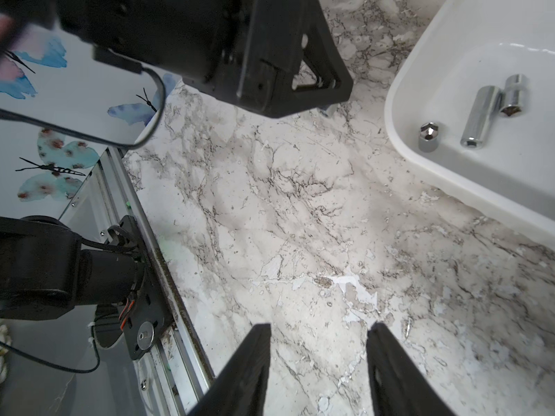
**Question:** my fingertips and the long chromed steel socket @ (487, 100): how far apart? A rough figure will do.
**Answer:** Around 22 centimetres.

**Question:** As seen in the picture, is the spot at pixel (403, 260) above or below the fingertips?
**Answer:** Above.

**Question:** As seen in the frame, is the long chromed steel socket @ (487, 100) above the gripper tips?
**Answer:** Yes.

